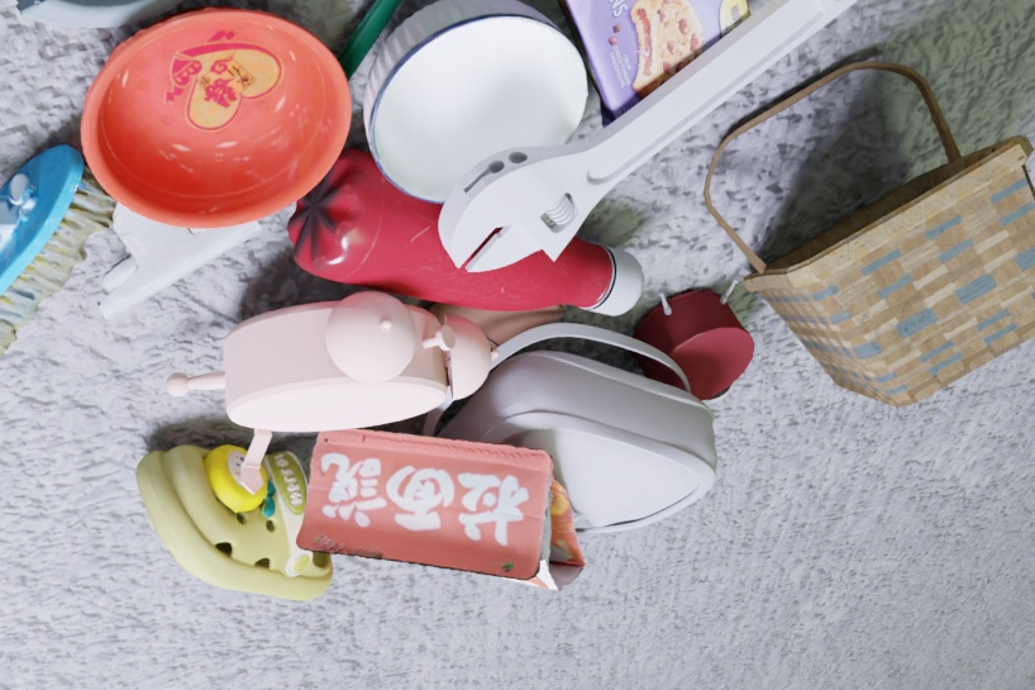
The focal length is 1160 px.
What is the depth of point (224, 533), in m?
0.749
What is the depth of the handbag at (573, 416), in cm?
85.9
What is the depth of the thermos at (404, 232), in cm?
69.7
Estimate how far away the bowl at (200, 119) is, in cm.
57.7
